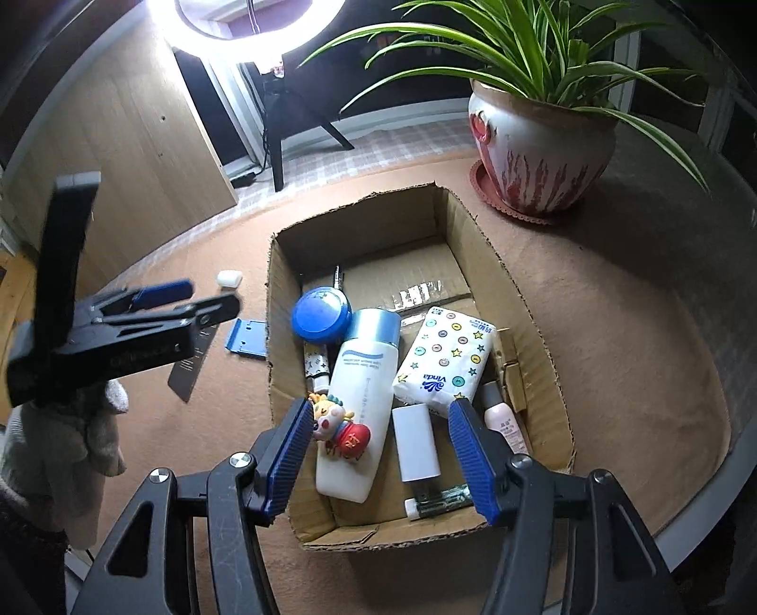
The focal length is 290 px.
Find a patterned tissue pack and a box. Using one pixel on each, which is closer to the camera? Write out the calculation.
Patterned tissue pack: pixel (443, 366), depth ≈ 18.8 cm
Box: pixel (411, 250), depth ≈ 28.0 cm
Comparison: 18.8 < 28.0
Closer: patterned tissue pack
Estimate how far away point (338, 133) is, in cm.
39.7
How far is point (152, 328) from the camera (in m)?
0.117
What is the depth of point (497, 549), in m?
0.153
